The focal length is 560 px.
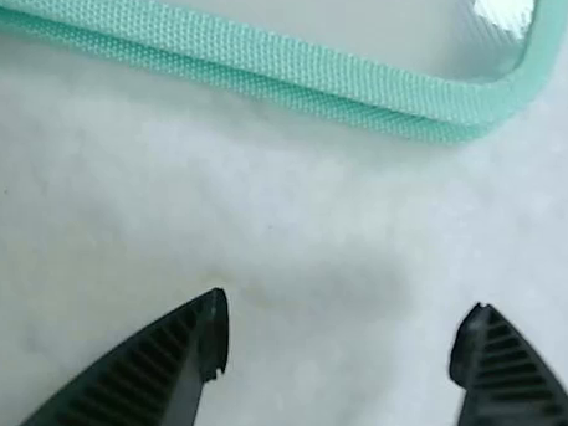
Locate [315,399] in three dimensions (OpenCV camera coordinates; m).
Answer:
(0.010, 0.059, 0.177)

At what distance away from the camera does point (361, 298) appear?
181 millimetres

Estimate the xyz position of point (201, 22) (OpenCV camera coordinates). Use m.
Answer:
(-0.023, -0.054, 0.158)

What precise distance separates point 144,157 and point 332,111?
0.198 ft

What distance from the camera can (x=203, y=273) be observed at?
173 mm

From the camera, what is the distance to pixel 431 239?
0.611 feet

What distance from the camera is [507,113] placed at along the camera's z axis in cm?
17.4

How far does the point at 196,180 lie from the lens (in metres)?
0.174

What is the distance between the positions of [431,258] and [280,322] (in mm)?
54

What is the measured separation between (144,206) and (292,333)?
0.061m

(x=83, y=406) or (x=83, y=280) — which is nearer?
(x=83, y=406)

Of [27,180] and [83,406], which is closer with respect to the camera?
[83,406]

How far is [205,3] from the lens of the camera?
175 millimetres

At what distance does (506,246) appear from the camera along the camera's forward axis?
0.190m

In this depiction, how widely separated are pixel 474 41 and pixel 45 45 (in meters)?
0.135

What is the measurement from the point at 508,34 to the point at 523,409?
132 millimetres

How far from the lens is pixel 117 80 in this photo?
0.562 feet

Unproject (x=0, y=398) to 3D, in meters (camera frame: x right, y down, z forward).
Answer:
(-0.083, 0.054, 0.161)

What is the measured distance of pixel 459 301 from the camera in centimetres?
18.6

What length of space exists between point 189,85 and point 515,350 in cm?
11.8
